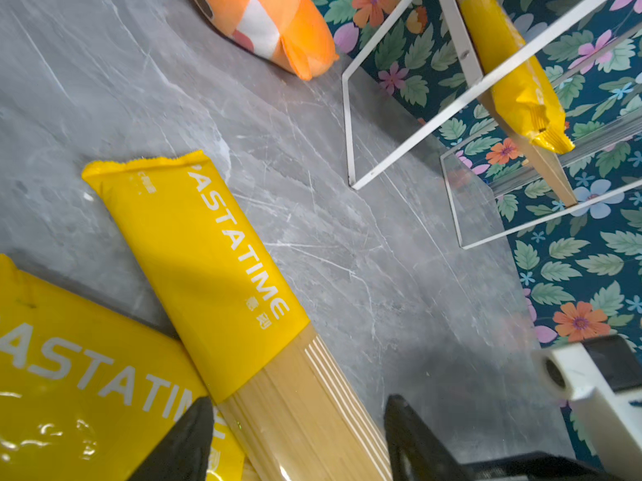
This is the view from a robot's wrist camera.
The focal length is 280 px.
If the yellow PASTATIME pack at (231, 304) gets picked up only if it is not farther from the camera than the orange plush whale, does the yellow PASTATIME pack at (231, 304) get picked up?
Yes.

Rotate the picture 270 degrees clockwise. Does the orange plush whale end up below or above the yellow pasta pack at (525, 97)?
Below.

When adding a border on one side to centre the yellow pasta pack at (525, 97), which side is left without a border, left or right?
Left.

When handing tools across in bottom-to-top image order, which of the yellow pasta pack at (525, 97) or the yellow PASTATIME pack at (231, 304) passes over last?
The yellow pasta pack.

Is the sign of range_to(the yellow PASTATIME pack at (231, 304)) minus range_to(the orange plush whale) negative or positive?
Negative.

